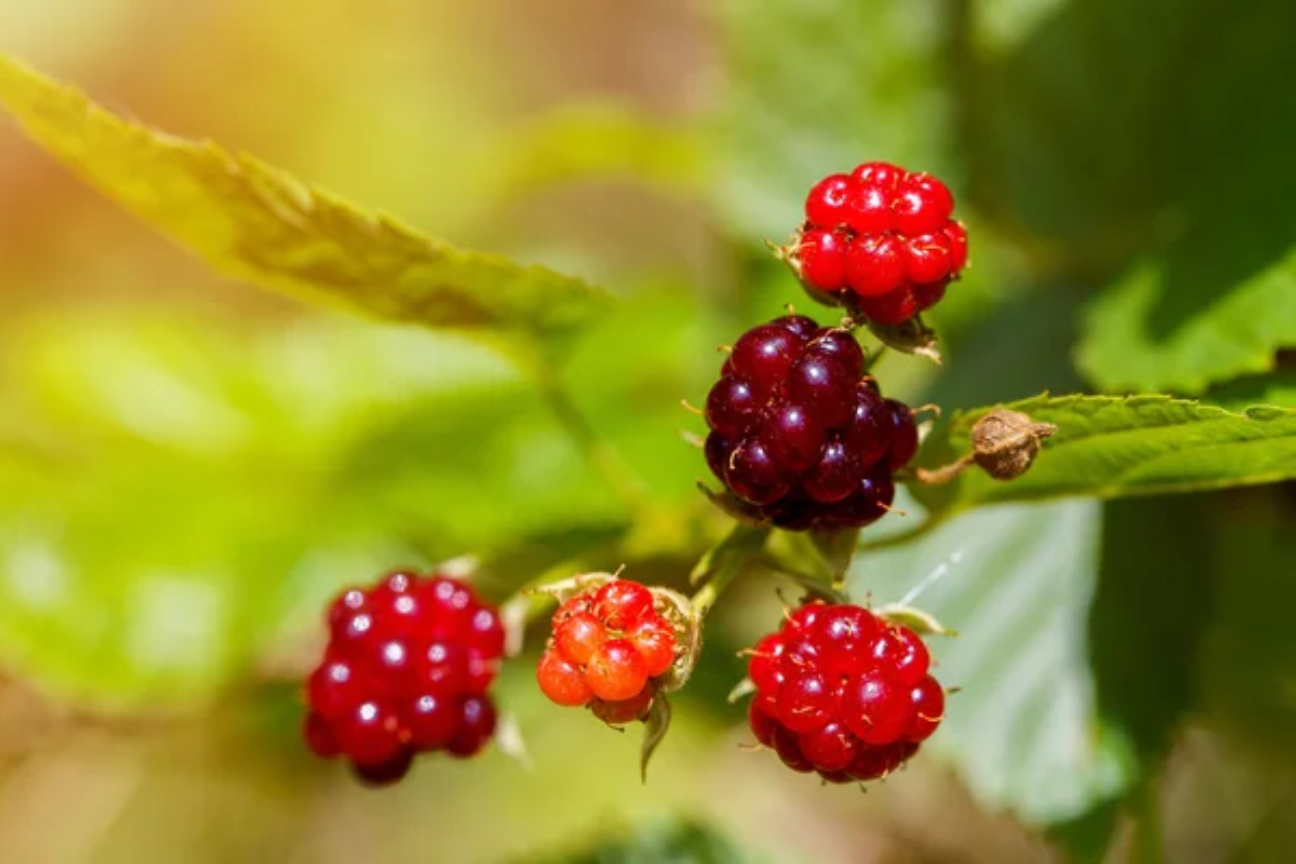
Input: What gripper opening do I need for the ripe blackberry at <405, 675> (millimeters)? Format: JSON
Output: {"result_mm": 14}
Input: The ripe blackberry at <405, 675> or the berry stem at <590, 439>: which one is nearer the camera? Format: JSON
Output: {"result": "ripe blackberry"}
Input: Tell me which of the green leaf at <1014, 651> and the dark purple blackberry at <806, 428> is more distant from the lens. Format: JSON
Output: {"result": "green leaf"}
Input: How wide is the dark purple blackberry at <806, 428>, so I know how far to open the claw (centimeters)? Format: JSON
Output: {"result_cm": 1.4}
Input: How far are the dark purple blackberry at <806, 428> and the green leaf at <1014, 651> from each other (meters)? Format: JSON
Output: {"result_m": 0.054}
